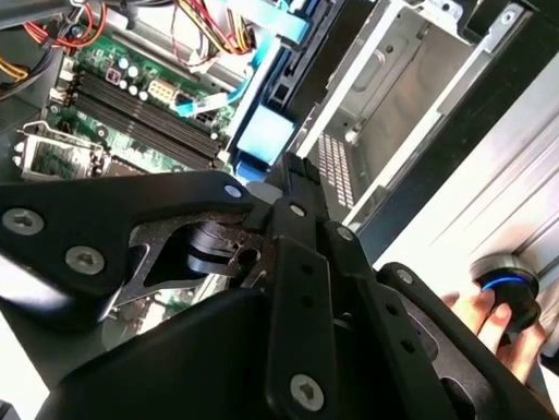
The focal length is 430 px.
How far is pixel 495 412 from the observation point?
9.0cm

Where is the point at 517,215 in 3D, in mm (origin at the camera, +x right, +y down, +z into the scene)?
(229, 5, 421)

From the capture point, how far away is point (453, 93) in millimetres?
198

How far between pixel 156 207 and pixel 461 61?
174 mm

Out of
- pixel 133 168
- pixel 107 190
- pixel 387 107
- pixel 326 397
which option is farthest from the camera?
pixel 133 168

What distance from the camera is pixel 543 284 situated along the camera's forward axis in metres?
0.46

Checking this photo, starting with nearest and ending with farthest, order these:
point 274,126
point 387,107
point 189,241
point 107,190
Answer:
1. point 107,190
2. point 189,241
3. point 274,126
4. point 387,107

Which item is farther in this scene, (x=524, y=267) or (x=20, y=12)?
(x=524, y=267)

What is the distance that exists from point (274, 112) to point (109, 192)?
0.462 ft

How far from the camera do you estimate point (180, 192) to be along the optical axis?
0.10m

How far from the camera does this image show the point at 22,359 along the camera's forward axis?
6.5cm

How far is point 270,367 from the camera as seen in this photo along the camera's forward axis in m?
0.07

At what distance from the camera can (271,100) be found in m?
0.22

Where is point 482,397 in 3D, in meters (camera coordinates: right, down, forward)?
(0.044, 0.041, 0.094)

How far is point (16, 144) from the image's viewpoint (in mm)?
362

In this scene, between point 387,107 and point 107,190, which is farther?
point 387,107

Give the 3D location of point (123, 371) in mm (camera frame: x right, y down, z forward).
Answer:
(-22, 23, 61)

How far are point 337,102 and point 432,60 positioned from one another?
11.4 centimetres

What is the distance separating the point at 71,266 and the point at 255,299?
36 millimetres

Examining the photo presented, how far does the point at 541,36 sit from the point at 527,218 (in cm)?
28.9

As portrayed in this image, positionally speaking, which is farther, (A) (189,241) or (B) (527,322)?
(B) (527,322)

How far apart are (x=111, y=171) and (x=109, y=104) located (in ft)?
0.22

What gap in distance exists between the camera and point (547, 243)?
43.3 cm
